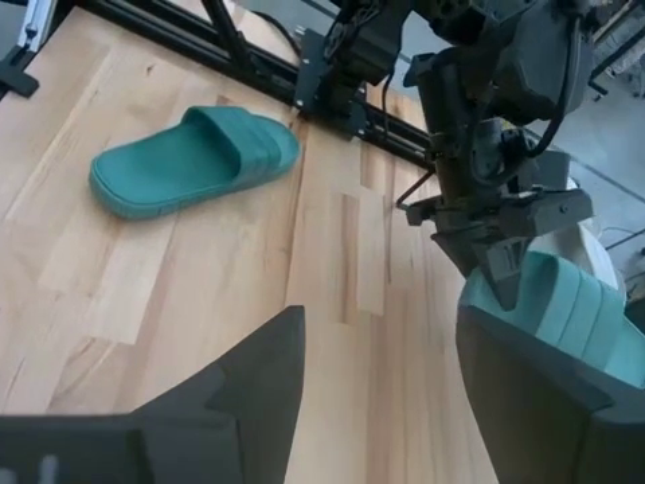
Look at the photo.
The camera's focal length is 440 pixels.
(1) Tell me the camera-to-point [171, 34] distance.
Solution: Looks like 0.610 m.
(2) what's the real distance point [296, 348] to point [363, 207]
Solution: That's roughly 0.565 m.
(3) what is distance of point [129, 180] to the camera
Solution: Depth: 0.451 m.
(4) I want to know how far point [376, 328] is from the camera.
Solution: It's 0.544 m away.
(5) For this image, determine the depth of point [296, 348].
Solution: That's 0.088 m.
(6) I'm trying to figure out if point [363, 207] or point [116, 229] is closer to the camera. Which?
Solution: Point [116, 229], it seems.
